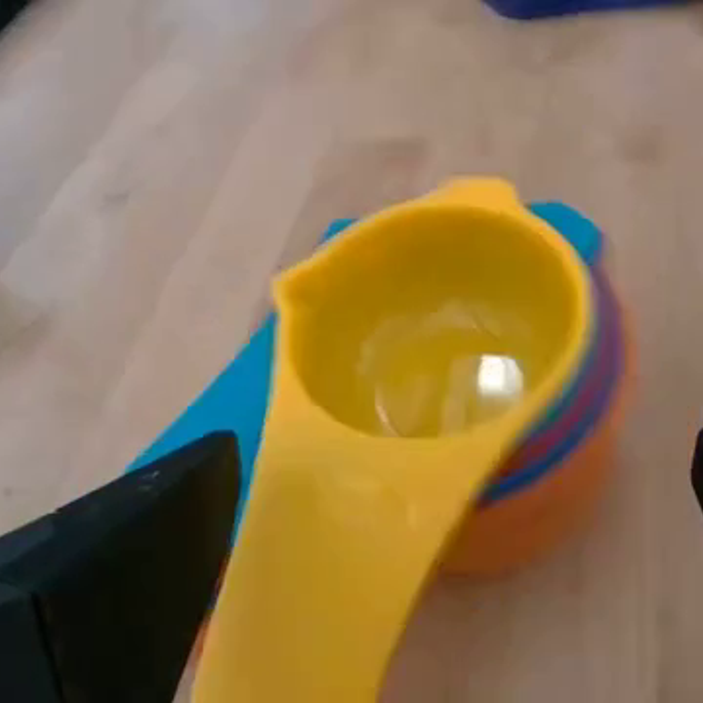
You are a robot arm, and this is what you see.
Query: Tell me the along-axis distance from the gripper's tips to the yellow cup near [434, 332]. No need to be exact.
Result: Approximately 5 cm.
